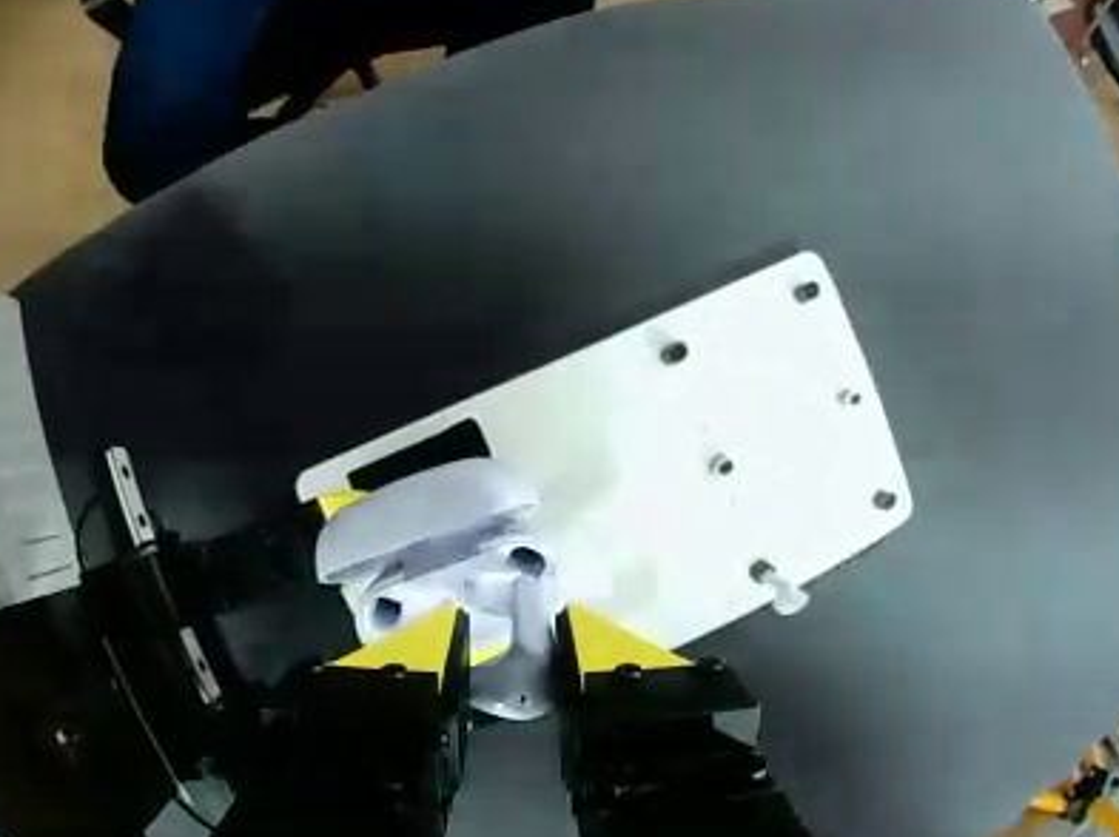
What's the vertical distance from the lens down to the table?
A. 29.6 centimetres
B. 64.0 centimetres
A. 29.6 centimetres
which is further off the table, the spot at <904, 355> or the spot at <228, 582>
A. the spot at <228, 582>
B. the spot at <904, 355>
A. the spot at <228, 582>
